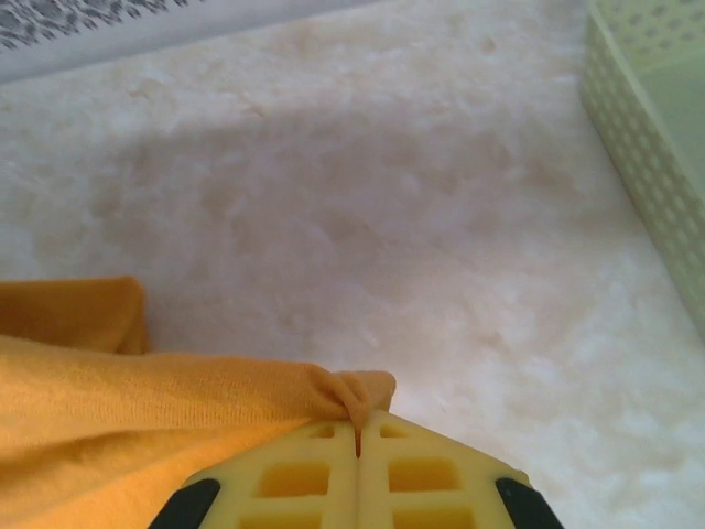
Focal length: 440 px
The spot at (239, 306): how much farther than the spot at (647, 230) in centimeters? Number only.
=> 6.5
